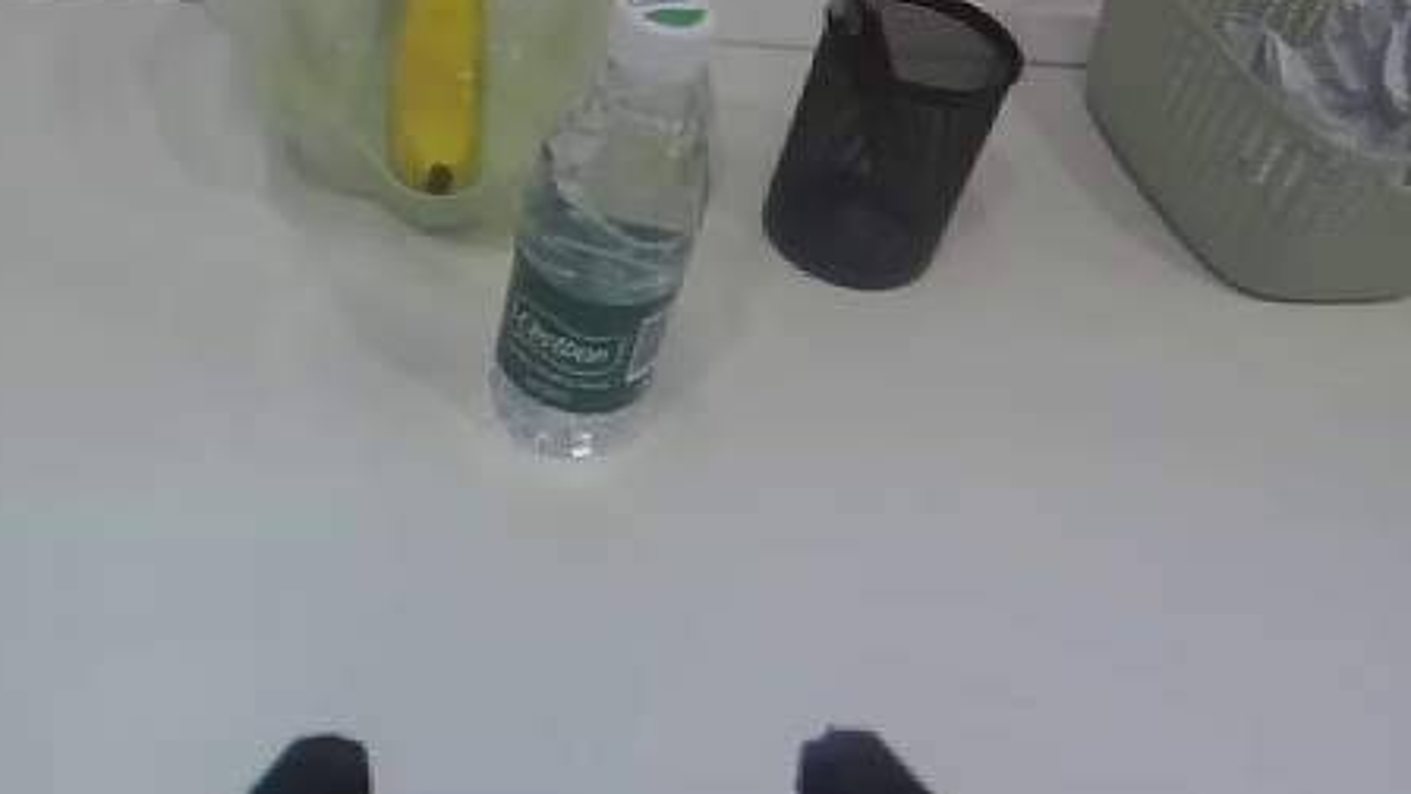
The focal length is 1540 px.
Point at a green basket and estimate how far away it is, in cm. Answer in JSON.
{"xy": [1289, 212], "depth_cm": 68.7}
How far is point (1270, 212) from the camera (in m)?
0.692
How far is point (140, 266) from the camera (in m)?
0.607
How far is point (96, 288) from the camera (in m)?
0.594
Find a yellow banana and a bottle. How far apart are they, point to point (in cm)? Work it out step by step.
Yellow banana: at (436, 77), depth ≈ 63.6 cm
Bottle: at (615, 196), depth ≈ 49.6 cm
Difference across the image ≈ 9.9 cm
Depth difference = 63.6 − 49.6 = 14.0 cm
Straight-line distance = √(difference across the image² + depth difference²) = √(9.9² + 14.0²) = 17.1 cm
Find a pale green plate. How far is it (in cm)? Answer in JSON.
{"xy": [310, 1], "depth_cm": 68.9}
